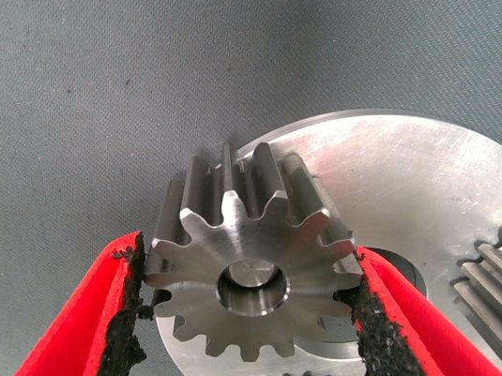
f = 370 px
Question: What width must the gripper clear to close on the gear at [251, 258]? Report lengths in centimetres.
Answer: 4.6 cm.

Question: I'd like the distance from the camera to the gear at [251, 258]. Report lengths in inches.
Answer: 3.1 in.

